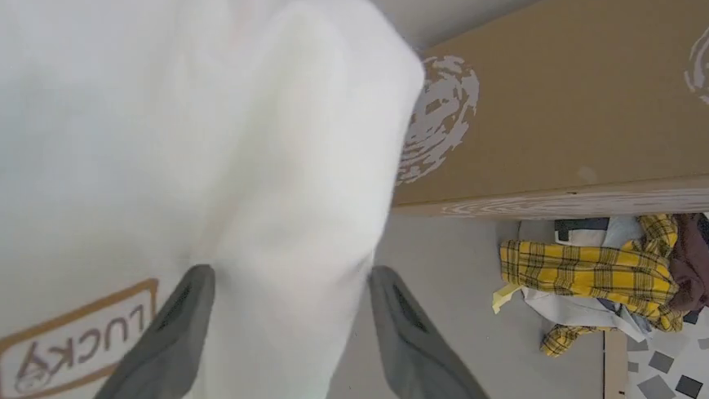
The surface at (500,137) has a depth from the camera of 0.548 metres.
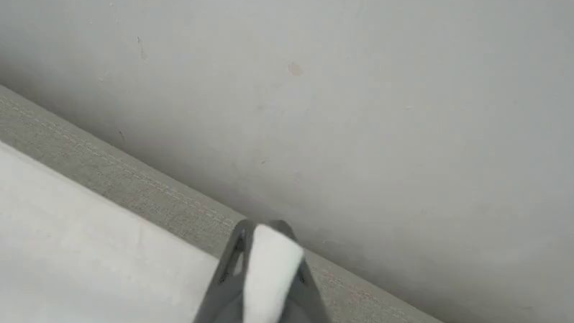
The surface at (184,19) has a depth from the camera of 0.224 metres.
